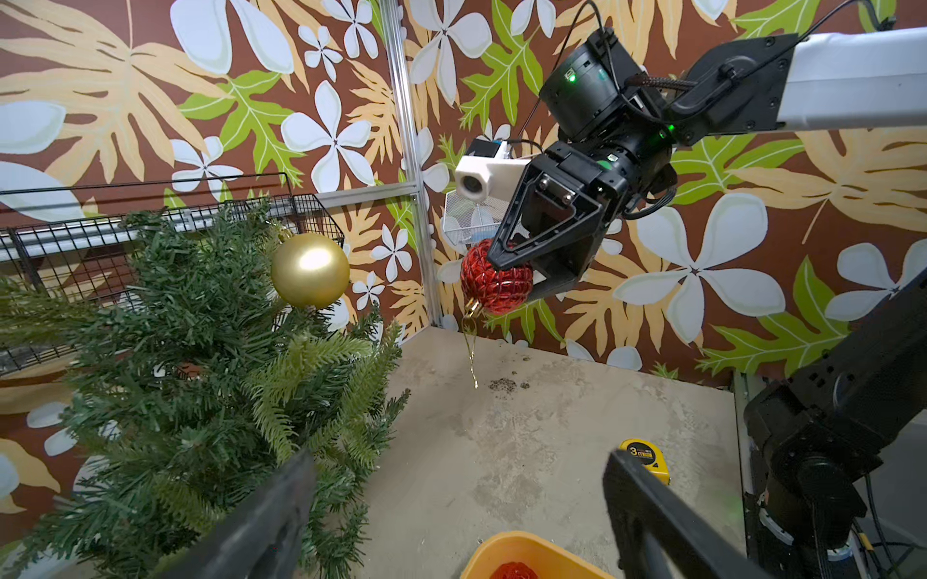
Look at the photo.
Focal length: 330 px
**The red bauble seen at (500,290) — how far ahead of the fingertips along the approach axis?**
about 14.5 cm

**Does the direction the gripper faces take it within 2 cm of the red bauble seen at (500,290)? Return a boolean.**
false

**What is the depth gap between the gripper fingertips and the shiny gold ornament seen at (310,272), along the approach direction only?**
about 15.7 cm

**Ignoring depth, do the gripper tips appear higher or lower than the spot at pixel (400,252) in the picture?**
lower

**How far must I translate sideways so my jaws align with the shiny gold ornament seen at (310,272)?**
left 11.2 cm

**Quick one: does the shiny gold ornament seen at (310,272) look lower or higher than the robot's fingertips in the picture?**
higher

